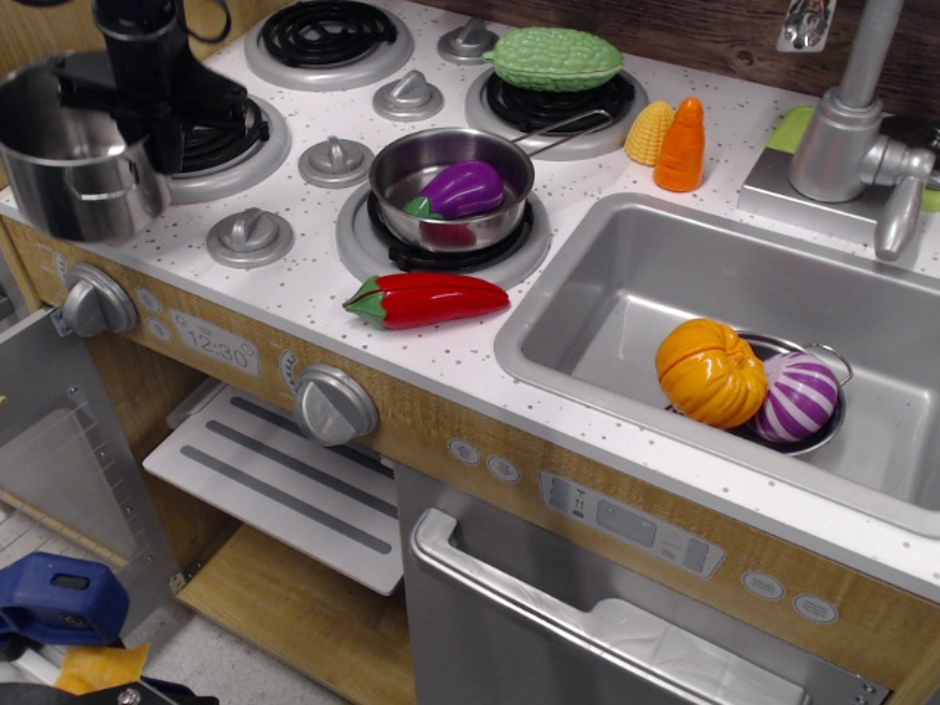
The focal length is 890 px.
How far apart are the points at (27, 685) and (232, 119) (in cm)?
32.5
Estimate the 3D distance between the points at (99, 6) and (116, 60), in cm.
3.3
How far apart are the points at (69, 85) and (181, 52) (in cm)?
6.6
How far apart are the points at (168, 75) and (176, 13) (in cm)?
3.4
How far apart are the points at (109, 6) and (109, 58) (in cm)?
6.1
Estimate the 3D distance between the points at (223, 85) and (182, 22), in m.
0.04
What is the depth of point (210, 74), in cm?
48.6
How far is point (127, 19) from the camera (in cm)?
43.1
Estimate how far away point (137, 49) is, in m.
0.45
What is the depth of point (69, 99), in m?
0.49
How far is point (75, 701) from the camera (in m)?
0.26
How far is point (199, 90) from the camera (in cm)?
48.0
